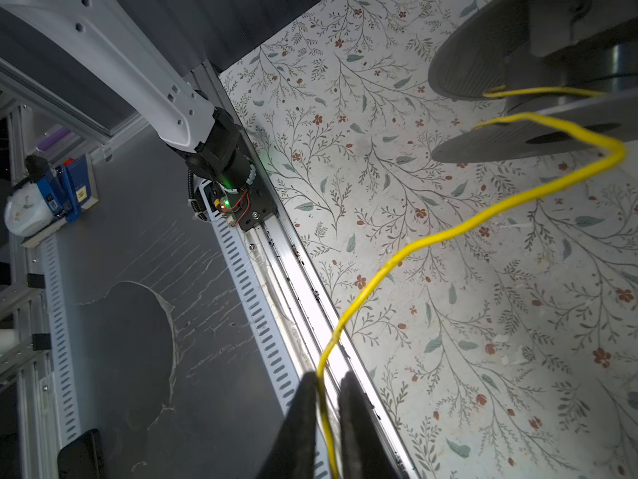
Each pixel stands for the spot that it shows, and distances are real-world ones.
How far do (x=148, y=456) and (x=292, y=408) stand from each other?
502 mm

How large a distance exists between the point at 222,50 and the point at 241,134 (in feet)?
0.752

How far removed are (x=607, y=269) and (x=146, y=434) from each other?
0.679 meters

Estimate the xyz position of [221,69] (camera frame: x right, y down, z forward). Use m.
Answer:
(-0.228, -0.375, 0.634)

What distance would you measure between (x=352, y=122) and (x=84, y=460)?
26.30 inches

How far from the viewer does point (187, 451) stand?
1.341 feet

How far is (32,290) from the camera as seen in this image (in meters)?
0.563

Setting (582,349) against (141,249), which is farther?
(141,249)

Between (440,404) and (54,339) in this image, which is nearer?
(440,404)

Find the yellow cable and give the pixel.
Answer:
[428,240]

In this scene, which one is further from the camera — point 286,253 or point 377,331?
point 286,253

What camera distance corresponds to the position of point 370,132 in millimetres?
453

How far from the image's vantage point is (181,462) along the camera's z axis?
0.407 meters

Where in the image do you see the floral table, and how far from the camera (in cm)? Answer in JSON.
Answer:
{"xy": [499, 331], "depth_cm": 33.3}

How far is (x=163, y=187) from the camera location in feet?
1.804

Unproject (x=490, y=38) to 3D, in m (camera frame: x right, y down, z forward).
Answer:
(0.120, -0.131, 0.179)

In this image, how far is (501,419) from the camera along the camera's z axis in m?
0.312

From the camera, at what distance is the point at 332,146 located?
46.7cm

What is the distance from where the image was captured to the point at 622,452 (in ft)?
0.908
